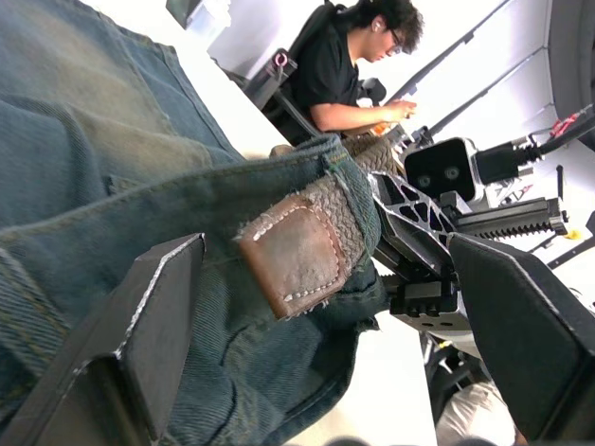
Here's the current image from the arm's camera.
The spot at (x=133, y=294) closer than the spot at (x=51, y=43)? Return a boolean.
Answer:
True
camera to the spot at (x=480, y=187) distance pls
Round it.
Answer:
8 inches.
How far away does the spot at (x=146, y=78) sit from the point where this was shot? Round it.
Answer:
13 inches.
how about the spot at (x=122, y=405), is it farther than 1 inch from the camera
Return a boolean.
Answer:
True
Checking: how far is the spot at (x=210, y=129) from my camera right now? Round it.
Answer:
15 inches.
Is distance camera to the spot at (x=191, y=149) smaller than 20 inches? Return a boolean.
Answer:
True
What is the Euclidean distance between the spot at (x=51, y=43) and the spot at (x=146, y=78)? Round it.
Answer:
3 inches.
